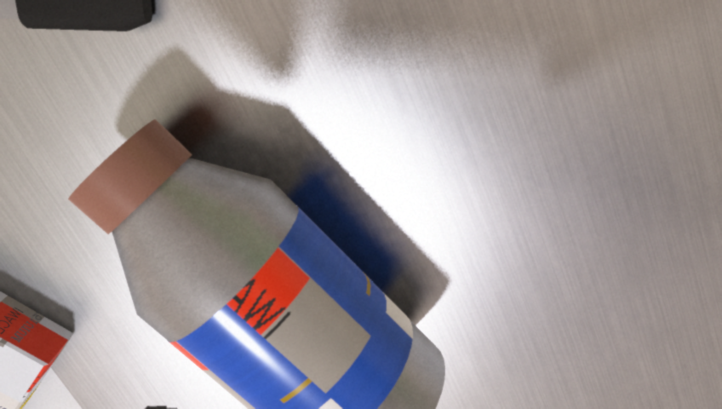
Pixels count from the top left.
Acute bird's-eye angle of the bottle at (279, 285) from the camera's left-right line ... 48 degrees
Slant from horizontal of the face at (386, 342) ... 59 degrees
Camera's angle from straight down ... 21 degrees
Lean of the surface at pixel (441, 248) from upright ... 90 degrees
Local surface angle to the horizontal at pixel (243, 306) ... 18 degrees
